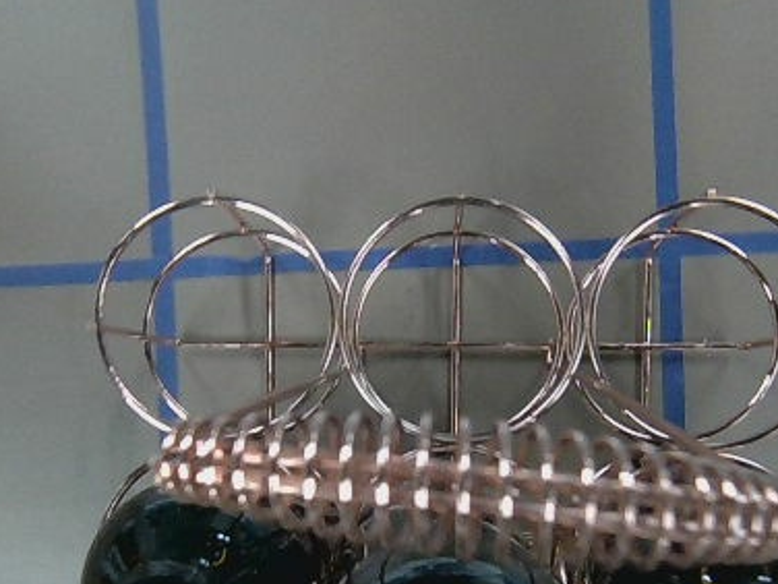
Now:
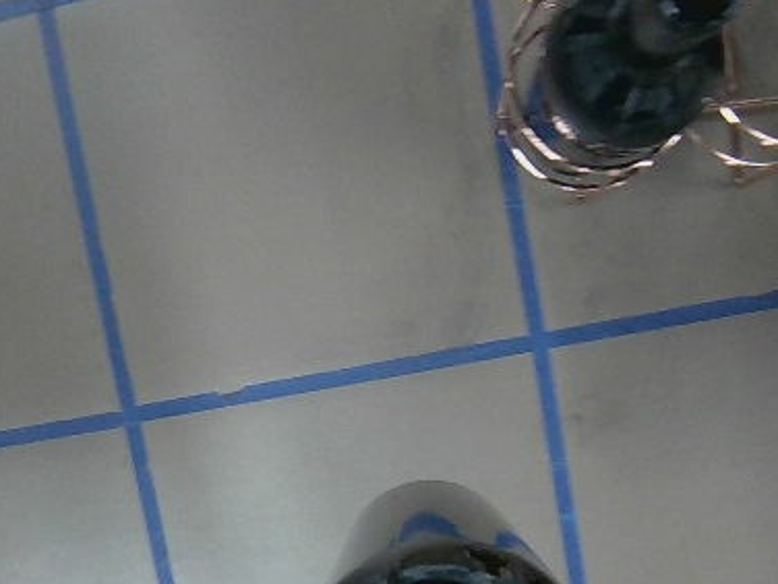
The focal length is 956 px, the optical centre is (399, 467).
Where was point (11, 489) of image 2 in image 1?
out of view
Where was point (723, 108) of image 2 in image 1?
hidden
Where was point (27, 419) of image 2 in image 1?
out of view
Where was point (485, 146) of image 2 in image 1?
hidden
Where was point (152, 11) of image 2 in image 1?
out of view
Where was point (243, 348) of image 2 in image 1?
out of view
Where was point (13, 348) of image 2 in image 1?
out of view
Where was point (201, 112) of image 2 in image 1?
out of view
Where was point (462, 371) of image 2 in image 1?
out of view
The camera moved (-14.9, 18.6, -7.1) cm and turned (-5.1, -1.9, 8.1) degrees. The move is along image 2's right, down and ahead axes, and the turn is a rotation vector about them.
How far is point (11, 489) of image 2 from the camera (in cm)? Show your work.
Same point in image 1: out of view, so can't triangulate
Depth ≈ 57.9 cm
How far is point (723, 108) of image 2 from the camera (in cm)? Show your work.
Same point in image 1: hidden, so can't triangulate
Depth ≈ 52.2 cm
